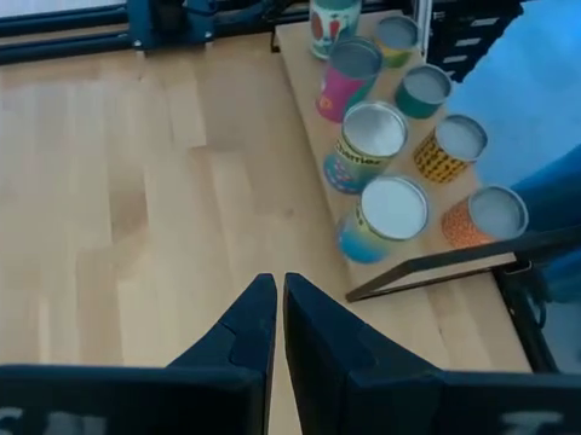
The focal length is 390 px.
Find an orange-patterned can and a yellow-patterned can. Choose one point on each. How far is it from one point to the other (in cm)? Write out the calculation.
Orange-patterned can: at (487, 219), depth: about 41.4 cm
Yellow-patterned can: at (449, 150), depth: about 44.4 cm
Difference across the image: about 8.3 cm
Depth difference = 44.4 - 41.4 = 3.0 cm
Total distance = sqrt(difference across the image^2 + depth difference^2) = sqrt(8.3^2 + 3.0^2) = 8.8 cm
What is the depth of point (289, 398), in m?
0.439
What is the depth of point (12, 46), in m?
0.589
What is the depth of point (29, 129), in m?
0.553
